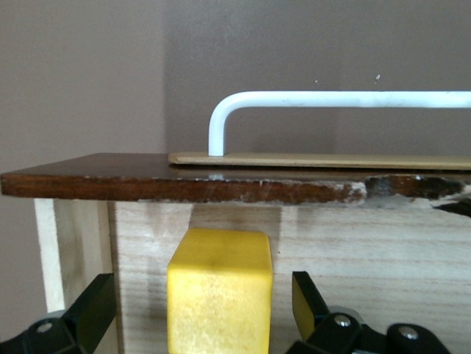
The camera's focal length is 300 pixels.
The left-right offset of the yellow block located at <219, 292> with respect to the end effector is one centimetre right.
